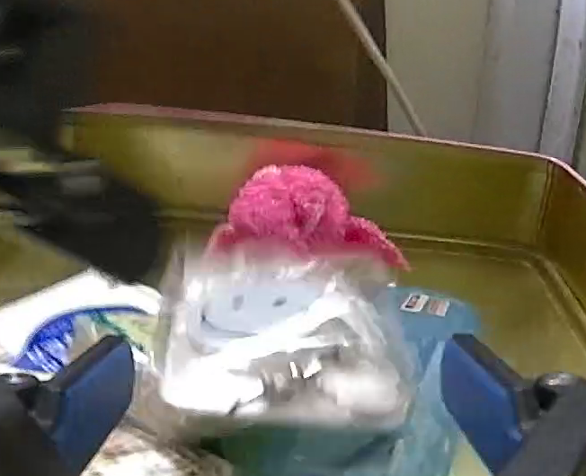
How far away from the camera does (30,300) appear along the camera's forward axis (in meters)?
0.271

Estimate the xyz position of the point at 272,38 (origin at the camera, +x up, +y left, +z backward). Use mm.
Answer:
(149, 15, -485)

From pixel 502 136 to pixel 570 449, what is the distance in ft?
1.730

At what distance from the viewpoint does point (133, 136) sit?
0.375 meters

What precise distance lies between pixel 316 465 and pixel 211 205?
23.3cm

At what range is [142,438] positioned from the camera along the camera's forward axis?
18.5 centimetres

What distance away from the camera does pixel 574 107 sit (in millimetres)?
504

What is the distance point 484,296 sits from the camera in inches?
13.64

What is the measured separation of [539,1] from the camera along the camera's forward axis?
0.509 metres

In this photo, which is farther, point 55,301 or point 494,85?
point 494,85

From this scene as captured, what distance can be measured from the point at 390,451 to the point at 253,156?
0.229 meters

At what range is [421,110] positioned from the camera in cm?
57.0

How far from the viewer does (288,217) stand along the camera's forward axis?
1.030 ft

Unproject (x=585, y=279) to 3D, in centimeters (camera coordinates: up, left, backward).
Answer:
(-2.3, -14.9, -31.9)

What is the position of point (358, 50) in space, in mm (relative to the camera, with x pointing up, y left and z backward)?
(145, -51, -503)

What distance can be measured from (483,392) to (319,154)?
28.5 centimetres

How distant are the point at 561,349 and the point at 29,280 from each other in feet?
0.853

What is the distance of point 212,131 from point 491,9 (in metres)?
0.308

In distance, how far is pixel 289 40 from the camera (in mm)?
488
